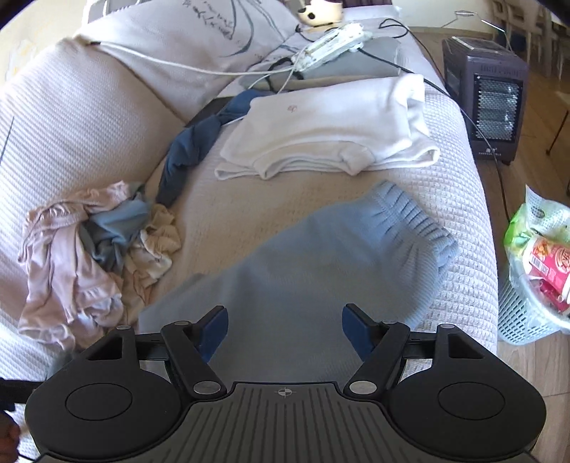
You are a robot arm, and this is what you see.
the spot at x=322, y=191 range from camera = 329 mm
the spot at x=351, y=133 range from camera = 328 mm
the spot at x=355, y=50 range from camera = 453 mm
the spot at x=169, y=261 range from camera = 375 mm
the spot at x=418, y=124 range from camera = 292 mm
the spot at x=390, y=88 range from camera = 317 mm
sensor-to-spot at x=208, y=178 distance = 445 mm
